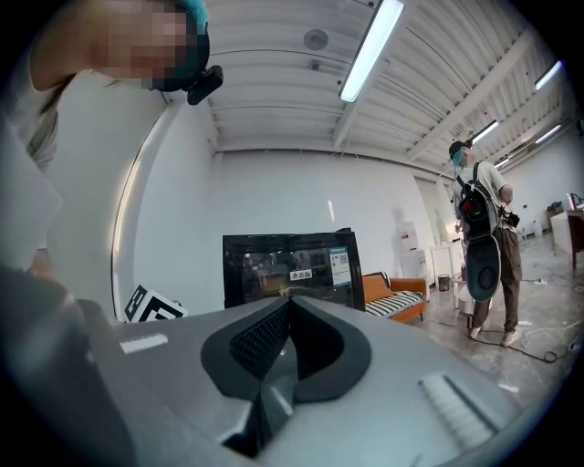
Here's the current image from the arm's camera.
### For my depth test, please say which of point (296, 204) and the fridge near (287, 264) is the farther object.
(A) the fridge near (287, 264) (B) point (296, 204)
B

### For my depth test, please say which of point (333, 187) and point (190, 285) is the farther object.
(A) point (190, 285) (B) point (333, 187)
B

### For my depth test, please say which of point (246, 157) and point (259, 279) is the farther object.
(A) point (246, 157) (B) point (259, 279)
A

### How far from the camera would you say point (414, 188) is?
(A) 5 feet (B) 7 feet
B

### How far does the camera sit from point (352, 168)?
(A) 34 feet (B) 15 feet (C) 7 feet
C

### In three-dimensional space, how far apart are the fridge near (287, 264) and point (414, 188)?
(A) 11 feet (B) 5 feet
A

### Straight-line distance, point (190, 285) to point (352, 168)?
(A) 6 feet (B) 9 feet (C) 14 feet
B

